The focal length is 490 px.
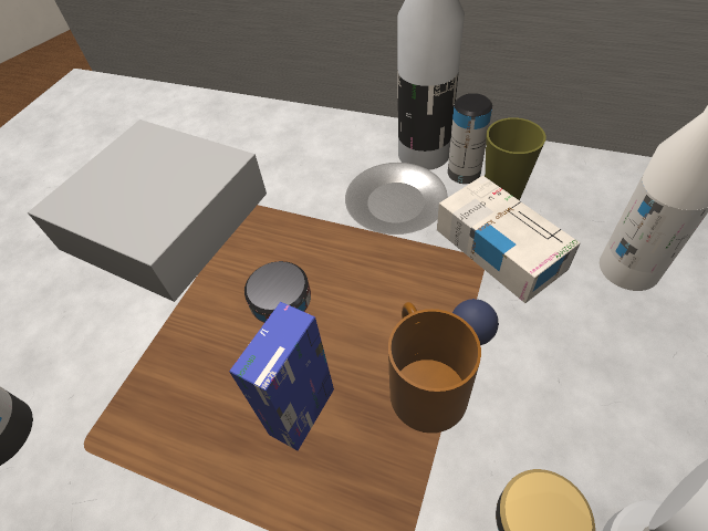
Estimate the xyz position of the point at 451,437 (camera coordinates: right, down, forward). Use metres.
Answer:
(0.108, 0.190, 0.536)

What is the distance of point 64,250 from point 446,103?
0.617 meters

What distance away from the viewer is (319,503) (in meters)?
0.505

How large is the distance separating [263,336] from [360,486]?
0.202 metres

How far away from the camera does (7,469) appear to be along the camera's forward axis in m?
0.551

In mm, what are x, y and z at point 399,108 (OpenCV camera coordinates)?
(70, -240, 747)

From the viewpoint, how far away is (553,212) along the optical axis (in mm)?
727

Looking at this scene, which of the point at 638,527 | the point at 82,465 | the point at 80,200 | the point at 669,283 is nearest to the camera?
the point at 638,527

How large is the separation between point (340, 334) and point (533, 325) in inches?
9.64

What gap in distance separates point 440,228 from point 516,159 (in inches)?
5.44

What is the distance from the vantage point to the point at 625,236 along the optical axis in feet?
1.934

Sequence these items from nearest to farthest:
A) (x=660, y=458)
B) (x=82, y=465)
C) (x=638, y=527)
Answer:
(x=638, y=527) → (x=660, y=458) → (x=82, y=465)

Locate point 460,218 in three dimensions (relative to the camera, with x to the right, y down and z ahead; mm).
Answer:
(144, -63, 655)

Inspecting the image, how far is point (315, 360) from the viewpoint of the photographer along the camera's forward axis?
490mm

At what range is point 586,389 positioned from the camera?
55.8 cm

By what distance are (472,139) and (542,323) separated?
0.914 ft

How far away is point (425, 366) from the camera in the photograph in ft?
1.920

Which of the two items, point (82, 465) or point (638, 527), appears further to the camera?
point (82, 465)

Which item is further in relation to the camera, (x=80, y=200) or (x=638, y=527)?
(x=80, y=200)

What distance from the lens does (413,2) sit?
61.9cm

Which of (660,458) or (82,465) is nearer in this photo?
(660,458)

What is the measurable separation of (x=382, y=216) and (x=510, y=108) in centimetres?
33.0

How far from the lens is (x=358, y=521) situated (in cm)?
49.2
